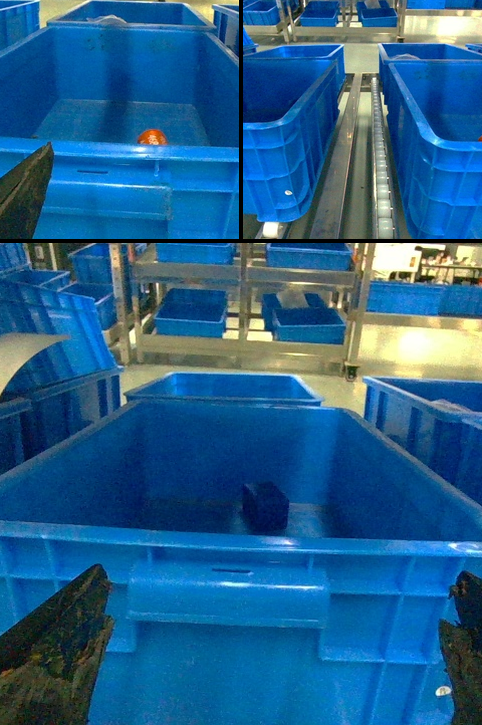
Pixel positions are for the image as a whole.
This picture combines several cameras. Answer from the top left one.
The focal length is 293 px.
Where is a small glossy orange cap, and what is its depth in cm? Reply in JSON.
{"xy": [151, 137], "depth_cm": 41.9}
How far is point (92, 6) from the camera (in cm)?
95.6
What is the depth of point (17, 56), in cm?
41.6
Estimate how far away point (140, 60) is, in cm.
58.7
